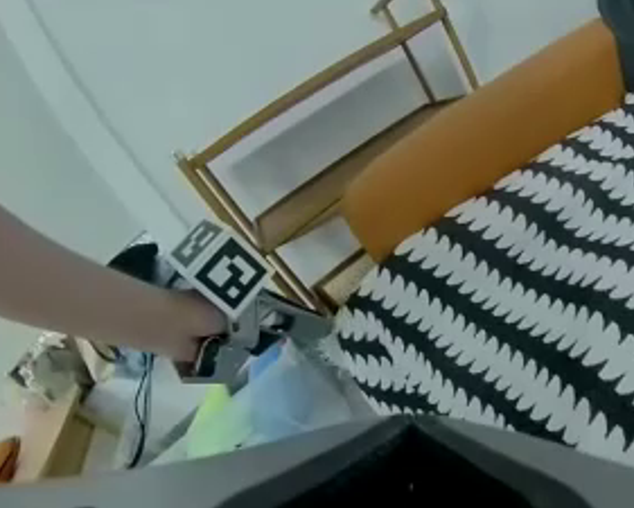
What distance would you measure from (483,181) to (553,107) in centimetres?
16.6

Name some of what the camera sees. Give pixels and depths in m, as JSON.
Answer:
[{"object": "sofa", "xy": [490, 125], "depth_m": 0.384}]

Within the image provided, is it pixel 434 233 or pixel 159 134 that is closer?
pixel 434 233

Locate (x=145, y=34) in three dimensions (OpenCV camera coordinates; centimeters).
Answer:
(-51.0, -59.3, 86.3)

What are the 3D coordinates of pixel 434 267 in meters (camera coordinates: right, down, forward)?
(0.134, 0.016, 0.377)

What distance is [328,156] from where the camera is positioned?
1056 millimetres

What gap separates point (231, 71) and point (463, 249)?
0.878 metres

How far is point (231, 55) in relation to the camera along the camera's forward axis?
36.26 inches

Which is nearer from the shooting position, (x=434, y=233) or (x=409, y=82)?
(x=434, y=233)

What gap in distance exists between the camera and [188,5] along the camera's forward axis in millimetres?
856

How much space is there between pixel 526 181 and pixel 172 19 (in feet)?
3.340

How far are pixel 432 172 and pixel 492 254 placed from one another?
0.422 feet

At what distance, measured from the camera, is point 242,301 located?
0.344m

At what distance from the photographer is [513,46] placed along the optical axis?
72.5 cm

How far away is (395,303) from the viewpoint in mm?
392

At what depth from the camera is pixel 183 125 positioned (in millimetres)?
961

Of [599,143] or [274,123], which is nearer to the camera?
[599,143]

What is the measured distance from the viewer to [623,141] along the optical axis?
0.313 metres
